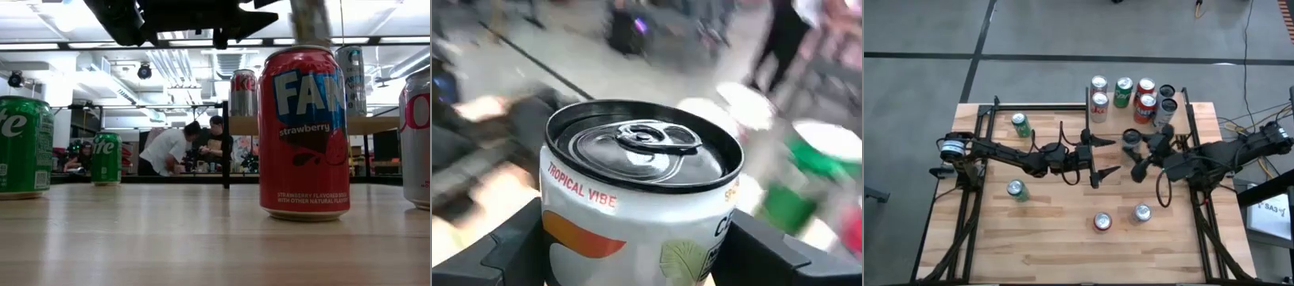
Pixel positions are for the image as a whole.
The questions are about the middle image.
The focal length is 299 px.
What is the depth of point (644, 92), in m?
2.808
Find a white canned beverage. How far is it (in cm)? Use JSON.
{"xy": [634, 210], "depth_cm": 6.4}
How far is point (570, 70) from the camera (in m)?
3.085
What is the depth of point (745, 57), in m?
3.750
